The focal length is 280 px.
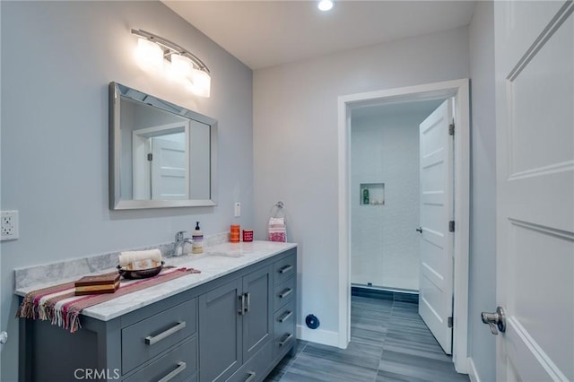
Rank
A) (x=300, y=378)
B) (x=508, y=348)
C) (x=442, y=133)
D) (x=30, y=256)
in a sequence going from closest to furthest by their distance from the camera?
(x=508, y=348) < (x=30, y=256) < (x=300, y=378) < (x=442, y=133)

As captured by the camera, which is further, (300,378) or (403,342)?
(403,342)

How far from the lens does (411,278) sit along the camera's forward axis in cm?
378

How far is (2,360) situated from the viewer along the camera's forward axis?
114 centimetres

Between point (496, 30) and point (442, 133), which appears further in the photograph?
point (442, 133)

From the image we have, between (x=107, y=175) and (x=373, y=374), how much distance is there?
2211 mm

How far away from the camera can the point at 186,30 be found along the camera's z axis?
6.70 ft

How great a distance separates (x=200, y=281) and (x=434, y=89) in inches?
83.4

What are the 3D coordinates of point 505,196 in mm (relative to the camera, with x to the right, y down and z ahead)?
(642, 17, 832)

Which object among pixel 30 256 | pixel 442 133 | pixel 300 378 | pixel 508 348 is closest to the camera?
pixel 508 348

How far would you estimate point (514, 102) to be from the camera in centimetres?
76

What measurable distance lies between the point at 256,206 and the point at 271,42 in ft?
4.79

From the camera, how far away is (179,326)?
48.3 inches

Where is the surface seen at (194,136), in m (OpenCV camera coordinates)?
(-0.69, -0.40, 2.11)

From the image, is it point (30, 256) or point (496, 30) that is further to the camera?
point (30, 256)

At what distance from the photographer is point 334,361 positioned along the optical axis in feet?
7.29

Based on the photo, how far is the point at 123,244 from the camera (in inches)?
62.9

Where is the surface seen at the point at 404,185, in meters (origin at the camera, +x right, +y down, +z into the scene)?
(1.60, -0.08, 3.88)

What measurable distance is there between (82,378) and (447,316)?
2420 mm

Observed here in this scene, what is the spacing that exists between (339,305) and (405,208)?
1.99m

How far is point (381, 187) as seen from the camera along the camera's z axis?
403 centimetres

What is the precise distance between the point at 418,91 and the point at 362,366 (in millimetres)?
2165

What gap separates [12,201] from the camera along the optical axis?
116cm
